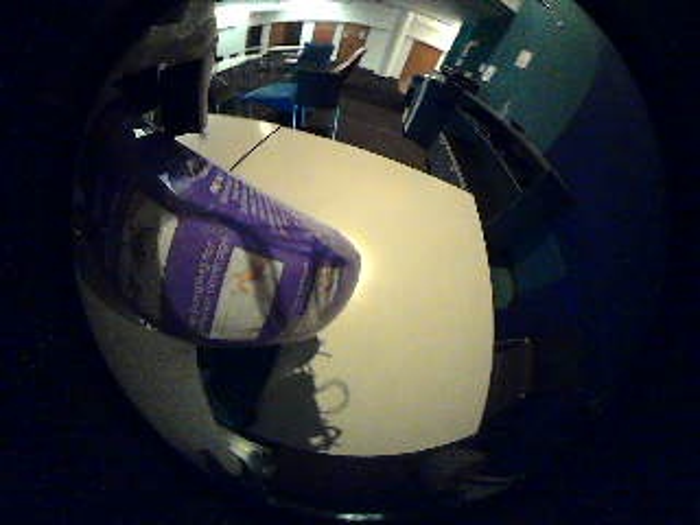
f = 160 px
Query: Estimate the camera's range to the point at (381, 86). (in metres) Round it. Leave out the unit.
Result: 4.52
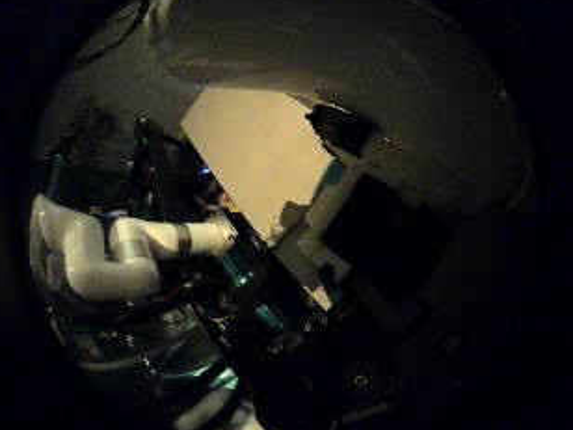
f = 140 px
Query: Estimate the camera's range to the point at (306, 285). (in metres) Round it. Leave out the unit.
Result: 0.30
